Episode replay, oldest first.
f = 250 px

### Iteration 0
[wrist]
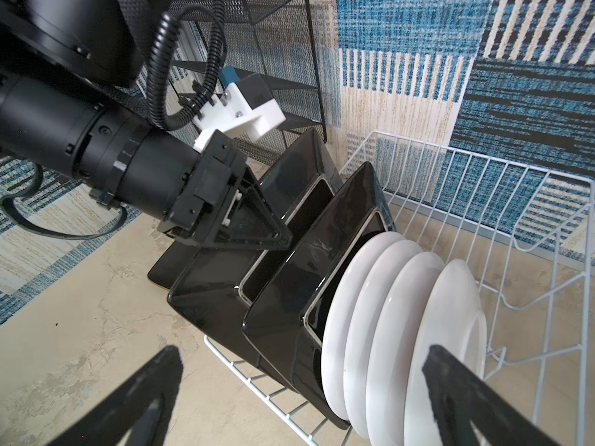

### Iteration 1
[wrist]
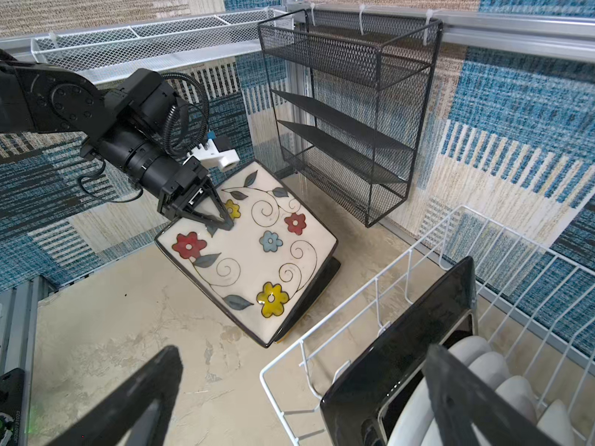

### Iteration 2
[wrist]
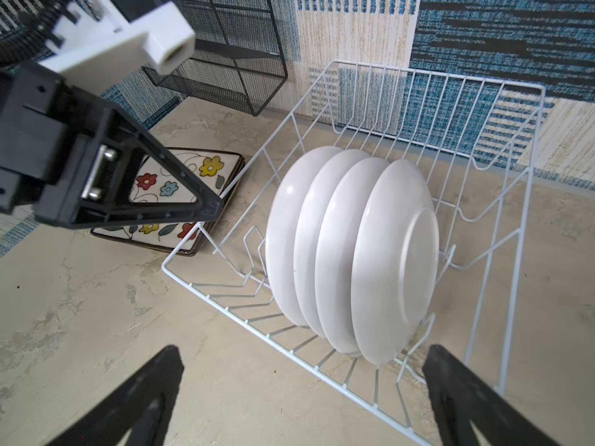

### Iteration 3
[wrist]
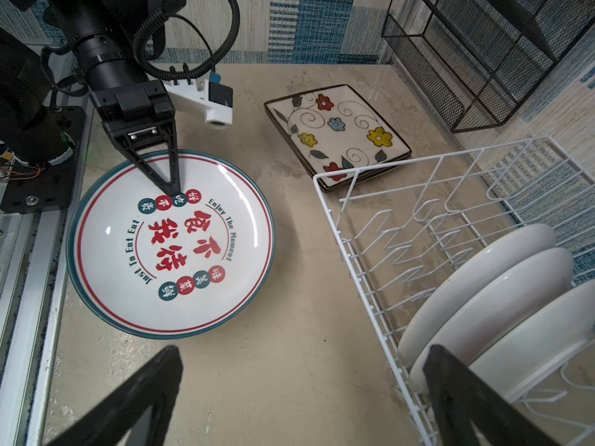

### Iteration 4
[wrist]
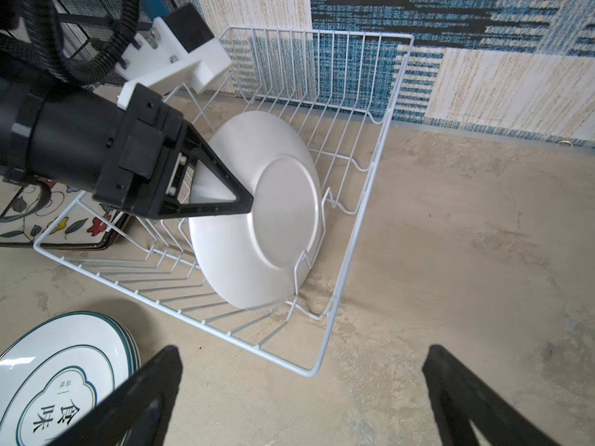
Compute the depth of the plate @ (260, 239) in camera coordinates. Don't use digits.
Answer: Twenty-four centimetres.
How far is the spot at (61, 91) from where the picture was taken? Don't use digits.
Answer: Fourteen centimetres.
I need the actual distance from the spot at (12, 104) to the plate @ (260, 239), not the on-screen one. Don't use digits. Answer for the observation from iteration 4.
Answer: Seventeen centimetres.
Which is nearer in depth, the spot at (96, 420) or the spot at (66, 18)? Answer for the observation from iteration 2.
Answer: The spot at (96, 420).
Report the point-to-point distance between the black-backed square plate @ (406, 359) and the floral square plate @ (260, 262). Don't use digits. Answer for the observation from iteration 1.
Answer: Twenty-five centimetres.
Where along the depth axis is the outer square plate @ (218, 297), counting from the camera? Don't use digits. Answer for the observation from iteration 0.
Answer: Twenty-one centimetres.
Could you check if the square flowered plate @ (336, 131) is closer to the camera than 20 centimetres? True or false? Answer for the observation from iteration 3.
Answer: False.
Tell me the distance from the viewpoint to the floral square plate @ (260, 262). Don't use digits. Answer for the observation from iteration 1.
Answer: Forty centimetres.
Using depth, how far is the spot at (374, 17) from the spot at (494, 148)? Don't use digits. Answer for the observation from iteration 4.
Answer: Twenty-seven centimetres.
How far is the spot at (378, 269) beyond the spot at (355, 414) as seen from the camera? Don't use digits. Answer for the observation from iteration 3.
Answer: Ten centimetres.
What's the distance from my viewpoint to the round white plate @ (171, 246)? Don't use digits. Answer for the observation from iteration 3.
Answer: Thirty centimetres.
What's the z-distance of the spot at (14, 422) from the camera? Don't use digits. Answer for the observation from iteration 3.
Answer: Twenty-five centimetres.
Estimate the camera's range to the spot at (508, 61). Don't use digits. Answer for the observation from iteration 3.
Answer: Forty-six centimetres.
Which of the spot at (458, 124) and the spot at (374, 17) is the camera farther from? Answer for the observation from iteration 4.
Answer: The spot at (458, 124).
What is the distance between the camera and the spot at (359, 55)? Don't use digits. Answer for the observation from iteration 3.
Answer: Seventy-five centimetres.
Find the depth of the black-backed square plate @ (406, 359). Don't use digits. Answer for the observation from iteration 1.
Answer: Twenty-two centimetres.
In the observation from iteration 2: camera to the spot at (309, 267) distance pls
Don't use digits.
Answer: Twenty-two centimetres.
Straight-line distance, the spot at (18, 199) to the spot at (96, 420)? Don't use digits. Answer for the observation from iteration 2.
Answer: Thirteen centimetres.
